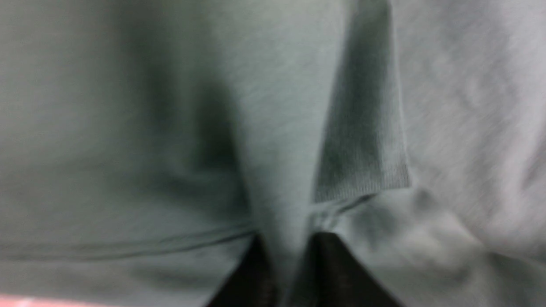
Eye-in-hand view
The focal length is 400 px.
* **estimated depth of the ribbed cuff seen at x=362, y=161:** 5 inches
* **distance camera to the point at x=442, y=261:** 6 inches
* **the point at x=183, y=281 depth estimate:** 5 inches
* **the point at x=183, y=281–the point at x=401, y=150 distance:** 3 inches
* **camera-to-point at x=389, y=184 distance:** 5 inches
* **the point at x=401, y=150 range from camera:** 5 inches
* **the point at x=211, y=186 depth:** 4 inches
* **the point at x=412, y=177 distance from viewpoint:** 5 inches
